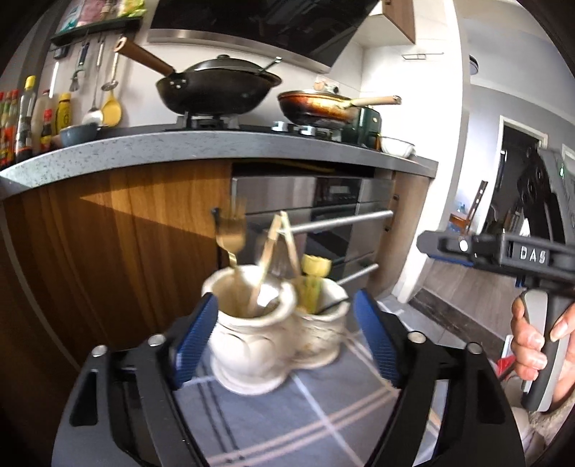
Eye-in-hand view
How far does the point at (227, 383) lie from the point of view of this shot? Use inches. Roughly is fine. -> In this image, the depth of the point at (227, 383) is roughly 9 in.
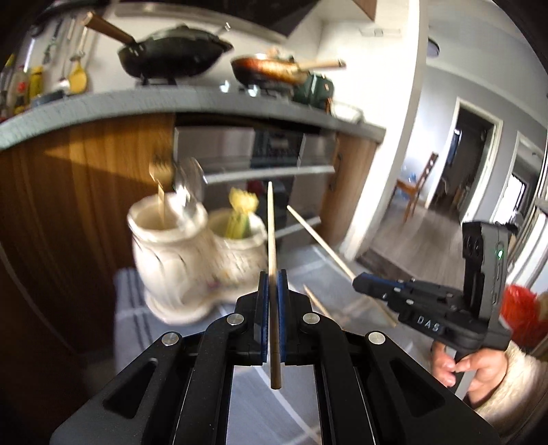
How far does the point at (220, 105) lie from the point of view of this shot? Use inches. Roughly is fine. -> In this image, the depth of the point at (220, 105) is roughly 14 in.
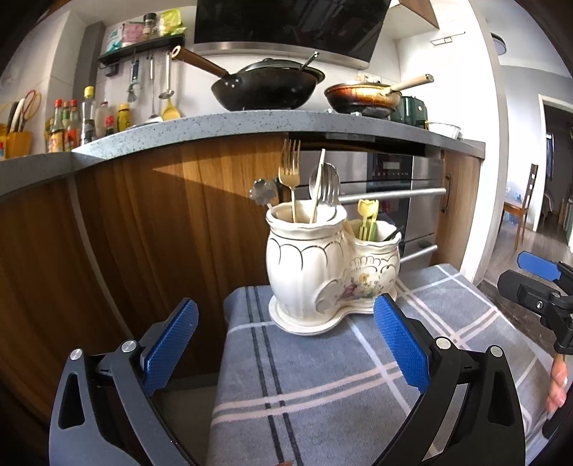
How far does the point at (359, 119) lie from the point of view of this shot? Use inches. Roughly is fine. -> In this image, the depth of the point at (359, 119) is roughly 17 in.
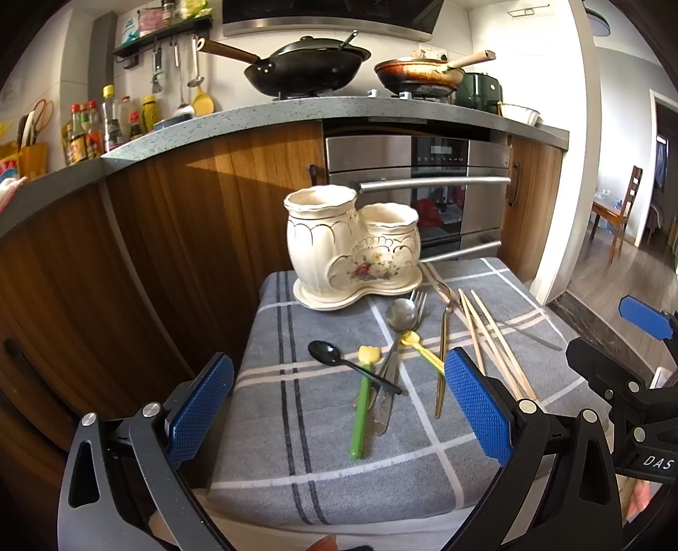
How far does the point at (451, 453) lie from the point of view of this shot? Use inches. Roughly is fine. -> In this image, the depth of the point at (451, 453) is roughly 7 in.
